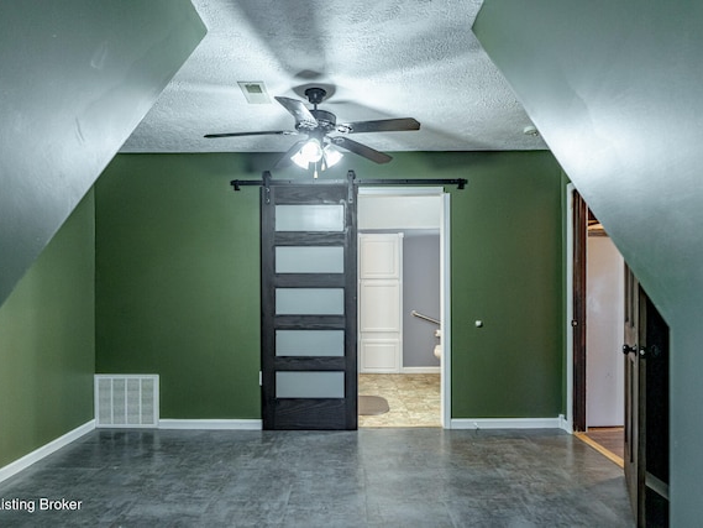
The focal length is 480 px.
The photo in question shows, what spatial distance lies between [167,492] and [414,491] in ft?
5.15

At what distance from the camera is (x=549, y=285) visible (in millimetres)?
4493

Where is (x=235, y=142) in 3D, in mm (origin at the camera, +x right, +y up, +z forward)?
(-1009, 1051, 4150)

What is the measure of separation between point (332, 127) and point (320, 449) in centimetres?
249

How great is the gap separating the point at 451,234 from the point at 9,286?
3664 mm

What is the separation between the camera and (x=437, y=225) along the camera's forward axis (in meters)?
6.81

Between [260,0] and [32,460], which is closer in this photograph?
[260,0]

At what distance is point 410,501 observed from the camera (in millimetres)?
2929

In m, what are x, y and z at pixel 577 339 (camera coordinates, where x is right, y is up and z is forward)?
(2.00, -0.67, 4.31)

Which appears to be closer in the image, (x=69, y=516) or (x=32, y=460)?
(x=69, y=516)

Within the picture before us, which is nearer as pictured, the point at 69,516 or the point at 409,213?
the point at 69,516

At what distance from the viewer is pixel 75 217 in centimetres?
417

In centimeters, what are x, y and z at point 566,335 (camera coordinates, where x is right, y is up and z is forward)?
(195, -65, 441)

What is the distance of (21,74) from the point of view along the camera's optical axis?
1196mm

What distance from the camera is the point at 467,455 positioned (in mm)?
3729

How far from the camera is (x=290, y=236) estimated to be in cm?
444

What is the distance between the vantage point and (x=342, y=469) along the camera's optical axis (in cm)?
343

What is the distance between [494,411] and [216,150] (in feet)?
11.5

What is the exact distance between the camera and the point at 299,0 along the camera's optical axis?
2.08 m

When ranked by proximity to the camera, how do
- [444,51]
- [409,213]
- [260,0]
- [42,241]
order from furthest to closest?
[409,213]
[444,51]
[260,0]
[42,241]

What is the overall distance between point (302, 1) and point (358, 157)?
2397 mm

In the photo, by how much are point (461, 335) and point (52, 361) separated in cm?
348

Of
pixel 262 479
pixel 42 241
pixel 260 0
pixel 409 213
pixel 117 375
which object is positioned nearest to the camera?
pixel 42 241
